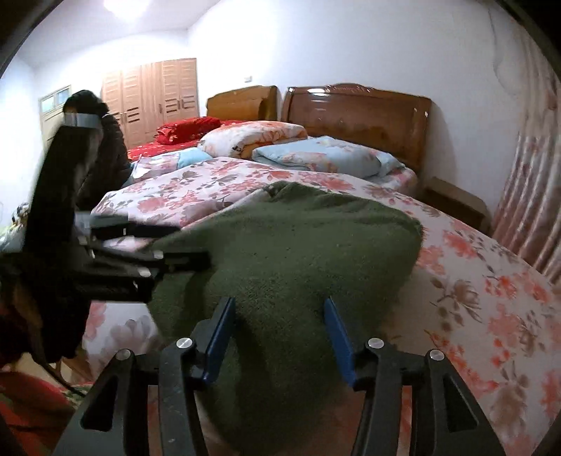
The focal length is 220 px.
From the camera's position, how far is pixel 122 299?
0.324ft

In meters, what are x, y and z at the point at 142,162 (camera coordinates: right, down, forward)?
(-0.829, -0.499, 1.052)

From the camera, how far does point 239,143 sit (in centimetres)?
114.1

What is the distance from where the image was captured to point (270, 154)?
3.437ft

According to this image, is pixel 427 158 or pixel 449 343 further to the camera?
pixel 427 158

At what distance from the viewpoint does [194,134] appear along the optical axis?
2183 millimetres

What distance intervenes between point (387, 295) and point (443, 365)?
91 mm

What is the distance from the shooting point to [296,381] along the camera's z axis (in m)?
0.096

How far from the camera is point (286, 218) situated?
0.672ft

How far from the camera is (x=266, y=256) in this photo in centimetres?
16.0

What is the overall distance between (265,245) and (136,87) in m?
4.488

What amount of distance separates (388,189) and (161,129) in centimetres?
276.3

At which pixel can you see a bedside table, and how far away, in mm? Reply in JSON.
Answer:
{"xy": [452, 203], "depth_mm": 1042}

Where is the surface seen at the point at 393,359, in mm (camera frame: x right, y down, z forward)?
(41, 41, 61)

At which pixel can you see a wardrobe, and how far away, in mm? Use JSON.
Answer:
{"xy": [158, 94], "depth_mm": 2857}

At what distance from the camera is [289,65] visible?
5.912 ft

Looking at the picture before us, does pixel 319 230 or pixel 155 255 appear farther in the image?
pixel 319 230

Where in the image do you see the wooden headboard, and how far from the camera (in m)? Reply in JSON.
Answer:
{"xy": [358, 115], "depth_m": 1.506}

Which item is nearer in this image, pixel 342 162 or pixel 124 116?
pixel 342 162

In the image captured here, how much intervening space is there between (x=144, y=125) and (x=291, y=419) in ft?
14.691
